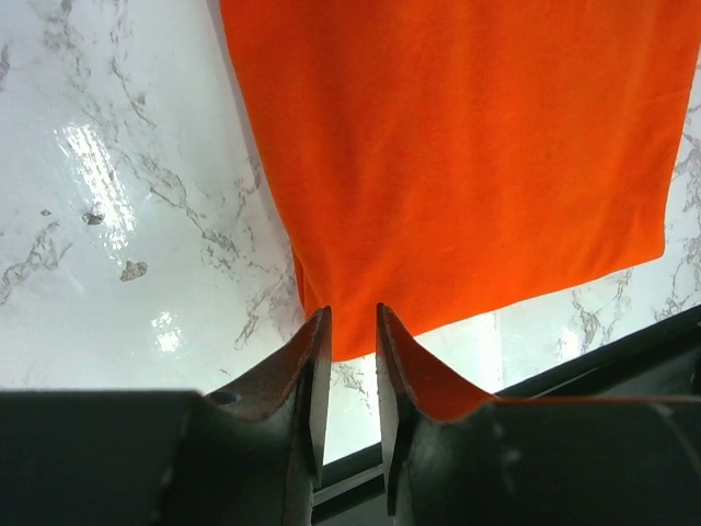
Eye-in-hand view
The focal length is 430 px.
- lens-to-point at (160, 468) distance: 3 centimetres
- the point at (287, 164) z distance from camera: 17 centimetres
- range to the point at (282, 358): 10 centimetres
